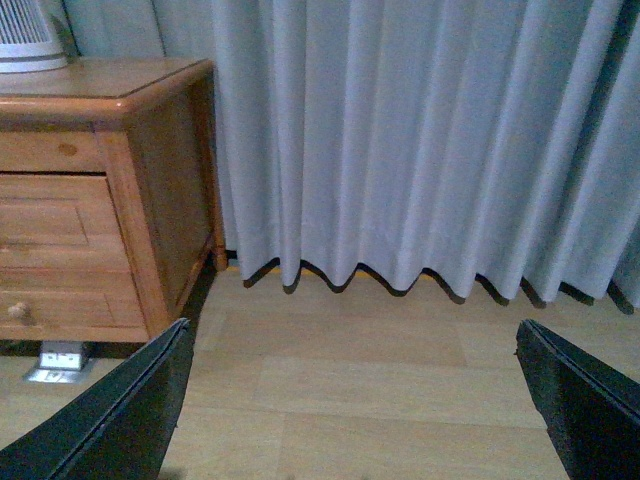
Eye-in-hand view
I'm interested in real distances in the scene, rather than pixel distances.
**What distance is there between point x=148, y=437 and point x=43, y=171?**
558 millimeters.

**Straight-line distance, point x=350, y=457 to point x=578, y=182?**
652 millimeters.

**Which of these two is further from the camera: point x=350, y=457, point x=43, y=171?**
Point x=350, y=457.

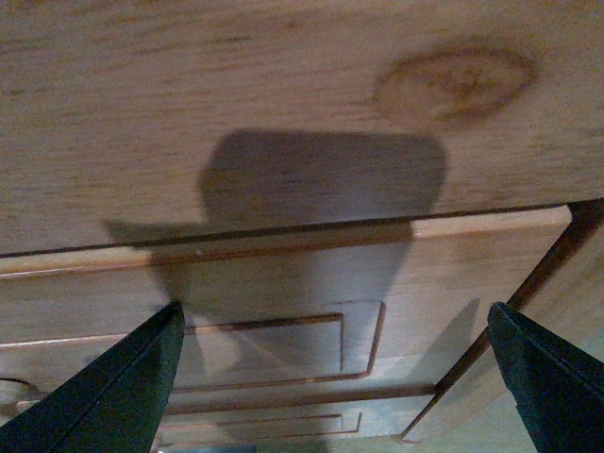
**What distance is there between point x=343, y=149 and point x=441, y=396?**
161 millimeters.

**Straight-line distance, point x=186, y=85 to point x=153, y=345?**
56 millimeters.

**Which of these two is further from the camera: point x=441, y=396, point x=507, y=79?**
Point x=441, y=396.

